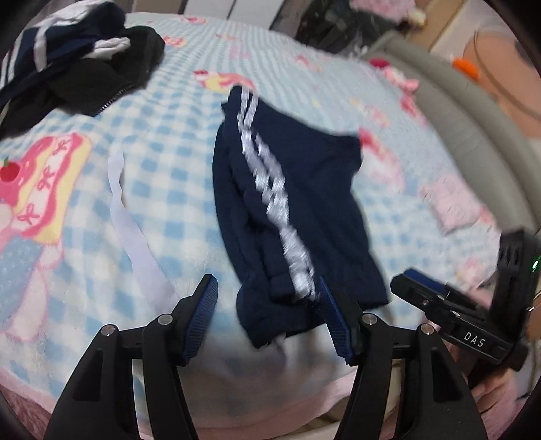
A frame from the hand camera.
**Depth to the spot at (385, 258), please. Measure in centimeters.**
Approximately 20.4 centimeters.

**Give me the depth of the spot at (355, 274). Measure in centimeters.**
Approximately 16.9 centimeters.

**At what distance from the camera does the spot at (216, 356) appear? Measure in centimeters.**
Approximately 10.0 centimeters.

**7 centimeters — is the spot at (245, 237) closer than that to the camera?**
No.

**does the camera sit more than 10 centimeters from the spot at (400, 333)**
No.

